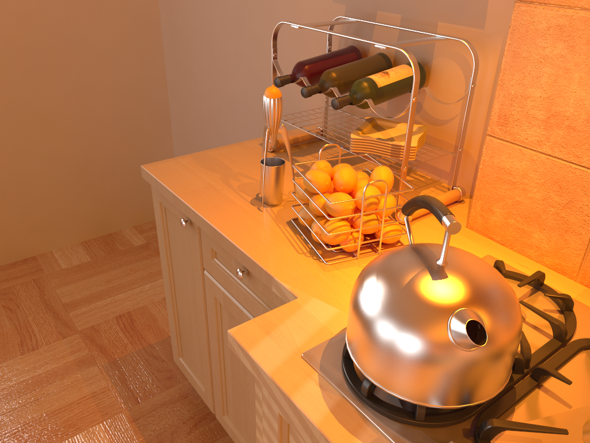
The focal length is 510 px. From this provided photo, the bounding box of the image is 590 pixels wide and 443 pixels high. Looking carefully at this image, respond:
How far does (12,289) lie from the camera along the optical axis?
2352mm

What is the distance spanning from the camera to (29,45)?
2.20m

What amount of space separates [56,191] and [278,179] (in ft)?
5.74

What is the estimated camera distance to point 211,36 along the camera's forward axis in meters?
2.14

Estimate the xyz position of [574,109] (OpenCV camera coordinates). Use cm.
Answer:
(49, -20, 90)

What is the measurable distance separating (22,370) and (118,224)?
104cm

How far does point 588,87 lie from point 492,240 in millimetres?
372

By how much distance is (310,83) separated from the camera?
4.51 feet

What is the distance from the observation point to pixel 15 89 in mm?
2235

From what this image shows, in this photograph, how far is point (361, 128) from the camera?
4.14 feet

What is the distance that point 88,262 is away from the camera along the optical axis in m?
2.55

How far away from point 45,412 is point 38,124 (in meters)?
1.29

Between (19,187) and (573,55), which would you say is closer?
(573,55)

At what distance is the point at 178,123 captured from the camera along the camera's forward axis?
2672mm

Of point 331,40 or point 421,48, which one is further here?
point 331,40

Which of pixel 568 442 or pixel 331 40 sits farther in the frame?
pixel 331 40

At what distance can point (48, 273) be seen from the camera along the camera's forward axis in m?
2.46

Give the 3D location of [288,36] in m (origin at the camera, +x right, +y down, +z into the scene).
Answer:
(-0.02, -0.63, 1.73)

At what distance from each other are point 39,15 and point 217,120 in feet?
2.82

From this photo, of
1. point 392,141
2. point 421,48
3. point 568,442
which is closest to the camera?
point 568,442

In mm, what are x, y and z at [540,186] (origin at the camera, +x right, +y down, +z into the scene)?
(478, -69, 996)

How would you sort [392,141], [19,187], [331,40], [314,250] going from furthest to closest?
[19,187], [331,40], [392,141], [314,250]

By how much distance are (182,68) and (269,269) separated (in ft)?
5.67
